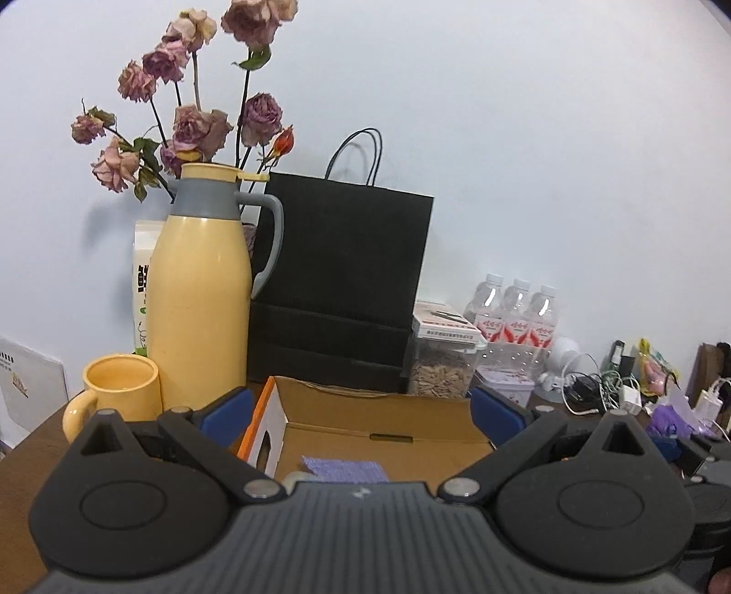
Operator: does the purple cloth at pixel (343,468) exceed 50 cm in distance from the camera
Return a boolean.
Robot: False
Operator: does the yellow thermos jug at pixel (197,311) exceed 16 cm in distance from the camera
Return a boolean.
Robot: True
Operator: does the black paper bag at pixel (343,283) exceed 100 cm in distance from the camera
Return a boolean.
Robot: False
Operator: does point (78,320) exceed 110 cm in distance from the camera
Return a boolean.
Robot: False
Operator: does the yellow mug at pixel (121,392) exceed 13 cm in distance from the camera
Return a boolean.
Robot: True
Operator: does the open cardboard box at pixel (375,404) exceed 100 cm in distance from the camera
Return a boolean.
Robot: False
